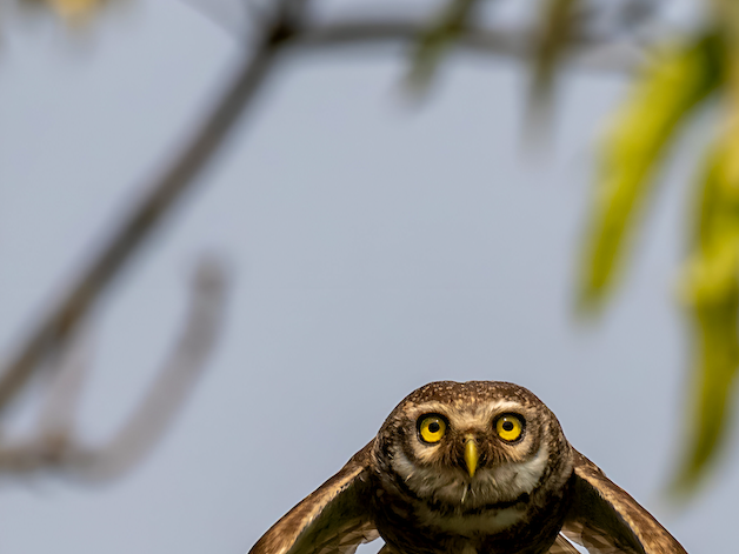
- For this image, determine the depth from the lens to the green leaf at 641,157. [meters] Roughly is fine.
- 0.82 meters.
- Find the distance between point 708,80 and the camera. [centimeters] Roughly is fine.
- 83 centimeters.
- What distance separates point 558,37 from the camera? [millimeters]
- 814 millimeters.
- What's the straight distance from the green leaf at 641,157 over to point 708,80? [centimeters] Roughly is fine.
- 4 centimeters.
